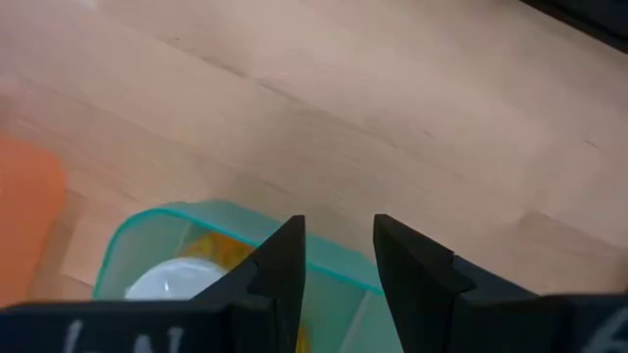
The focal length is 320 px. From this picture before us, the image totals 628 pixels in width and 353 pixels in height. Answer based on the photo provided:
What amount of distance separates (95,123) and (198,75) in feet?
0.204

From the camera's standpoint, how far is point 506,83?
181 millimetres

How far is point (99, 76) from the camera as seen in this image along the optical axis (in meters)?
0.170

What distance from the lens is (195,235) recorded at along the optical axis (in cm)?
18.0

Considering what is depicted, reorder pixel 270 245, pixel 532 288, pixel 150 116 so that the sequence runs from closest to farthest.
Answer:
pixel 270 245 < pixel 150 116 < pixel 532 288

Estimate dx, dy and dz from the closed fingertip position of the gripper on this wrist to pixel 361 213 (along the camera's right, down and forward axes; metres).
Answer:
(0.017, 0.003, 0.075)

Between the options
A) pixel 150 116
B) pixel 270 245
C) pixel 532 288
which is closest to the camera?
pixel 270 245

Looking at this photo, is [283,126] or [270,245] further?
[283,126]

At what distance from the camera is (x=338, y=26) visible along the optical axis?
0.174 meters

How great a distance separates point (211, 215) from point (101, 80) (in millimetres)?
93

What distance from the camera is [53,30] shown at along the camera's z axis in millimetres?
167

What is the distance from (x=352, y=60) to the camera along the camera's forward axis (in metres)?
0.176

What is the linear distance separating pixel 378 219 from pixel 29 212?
191mm

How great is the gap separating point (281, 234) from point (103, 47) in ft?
0.514

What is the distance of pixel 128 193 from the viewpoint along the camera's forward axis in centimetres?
17.7

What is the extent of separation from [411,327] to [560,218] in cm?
16.9

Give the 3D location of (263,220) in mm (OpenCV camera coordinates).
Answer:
(-29, 25, 182)

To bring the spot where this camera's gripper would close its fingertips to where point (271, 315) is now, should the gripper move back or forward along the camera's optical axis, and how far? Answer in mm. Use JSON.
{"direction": "back", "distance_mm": 55}

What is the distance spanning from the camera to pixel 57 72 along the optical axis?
0.555ft

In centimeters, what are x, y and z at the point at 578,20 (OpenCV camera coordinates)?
(14.6, -8.6, 17.4)

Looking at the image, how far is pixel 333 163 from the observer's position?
0.594ft

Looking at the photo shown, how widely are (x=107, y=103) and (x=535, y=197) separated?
0.819ft

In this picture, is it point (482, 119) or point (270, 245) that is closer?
point (270, 245)

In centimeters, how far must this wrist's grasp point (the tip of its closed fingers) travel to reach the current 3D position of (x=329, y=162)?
7.6

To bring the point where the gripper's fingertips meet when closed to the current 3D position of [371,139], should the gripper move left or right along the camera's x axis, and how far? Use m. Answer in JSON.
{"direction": "right", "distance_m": 0.022}

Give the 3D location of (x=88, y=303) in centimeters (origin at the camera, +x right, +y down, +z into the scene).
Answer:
(-2.4, 1.4, 3.4)

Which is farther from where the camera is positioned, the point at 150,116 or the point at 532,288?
the point at 532,288
